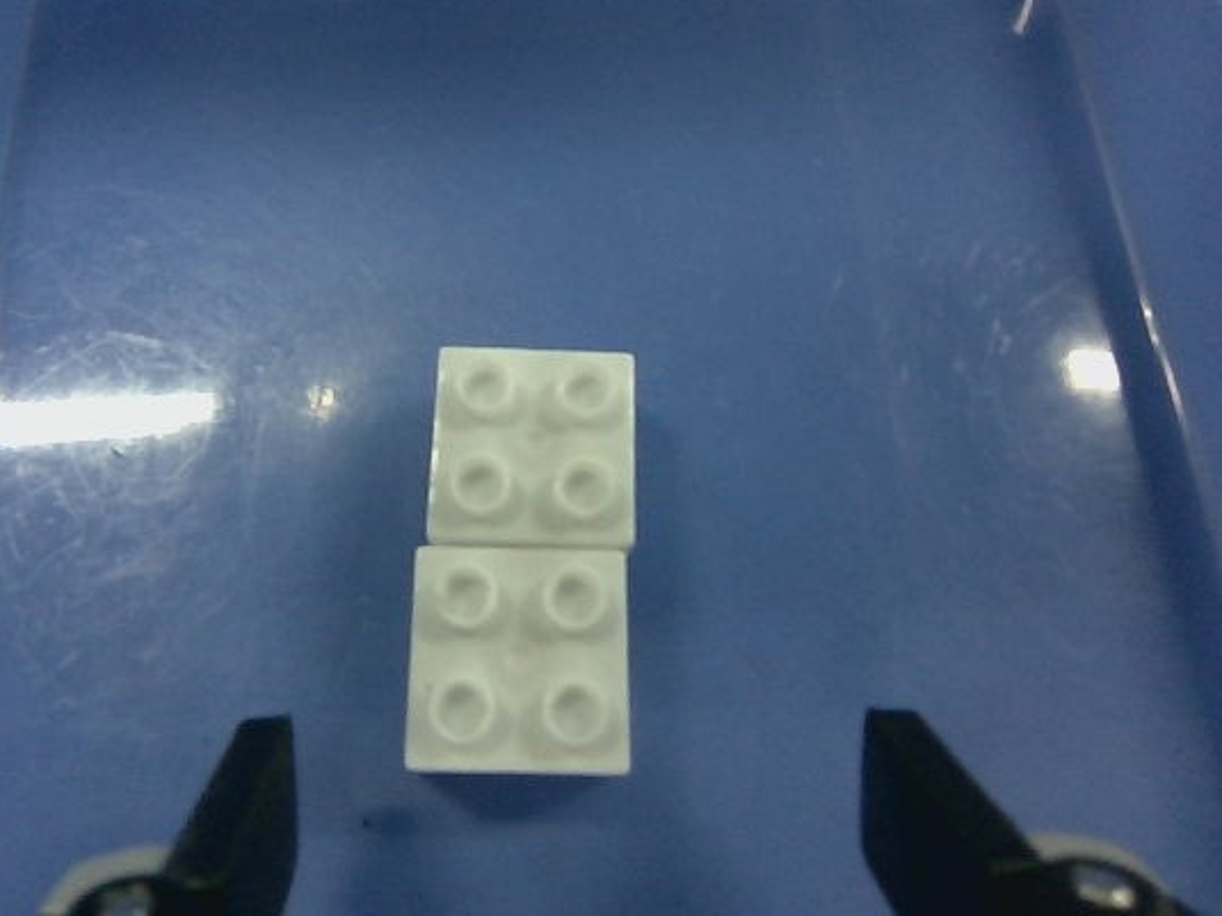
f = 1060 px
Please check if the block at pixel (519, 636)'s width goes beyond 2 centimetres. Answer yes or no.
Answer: Yes
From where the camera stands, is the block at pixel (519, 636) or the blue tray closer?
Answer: The block
